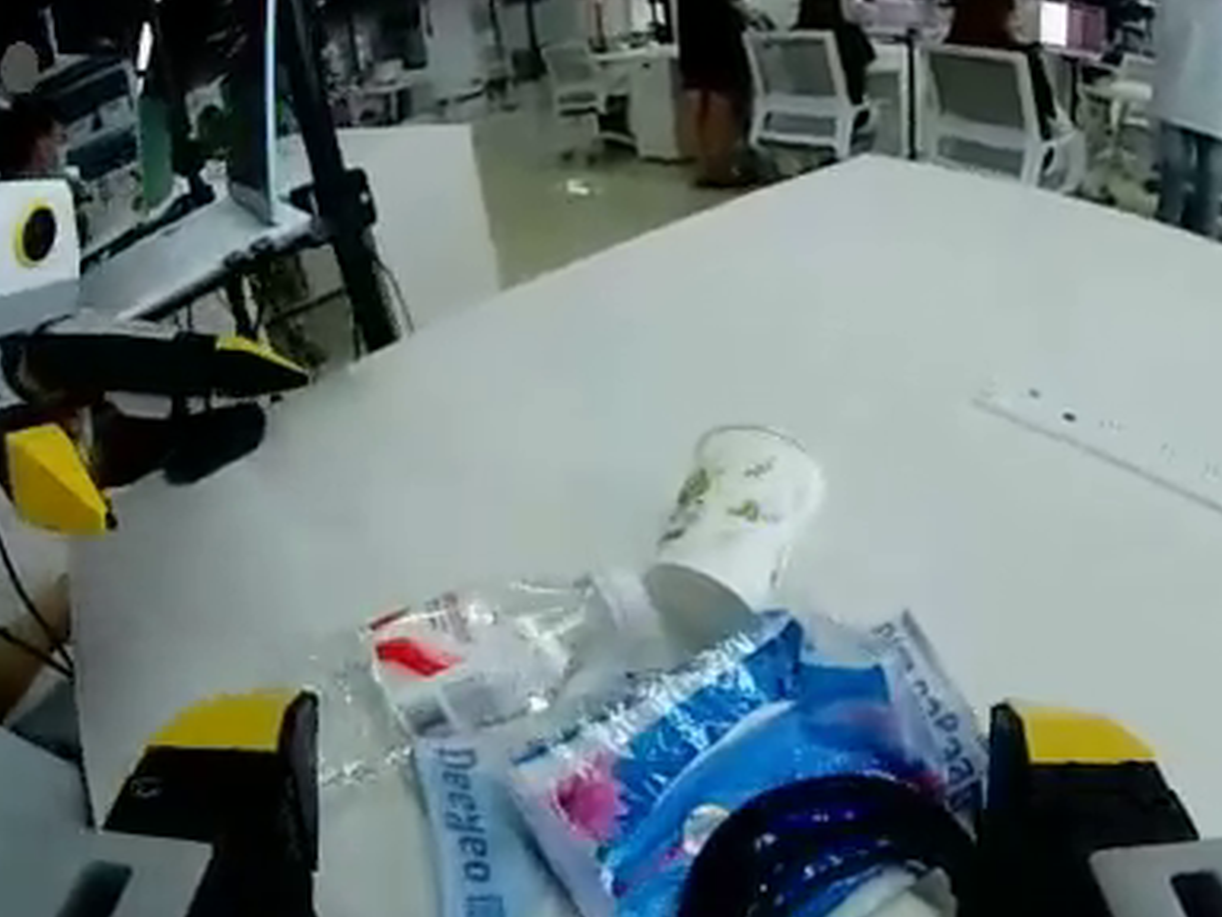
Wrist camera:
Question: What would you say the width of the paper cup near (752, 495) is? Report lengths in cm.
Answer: about 5.2 cm

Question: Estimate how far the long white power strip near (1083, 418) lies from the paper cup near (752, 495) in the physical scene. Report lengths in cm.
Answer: about 27.2 cm

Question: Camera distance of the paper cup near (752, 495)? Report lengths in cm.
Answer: about 28.5 cm

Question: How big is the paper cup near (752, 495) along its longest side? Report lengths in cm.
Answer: about 10.2 cm

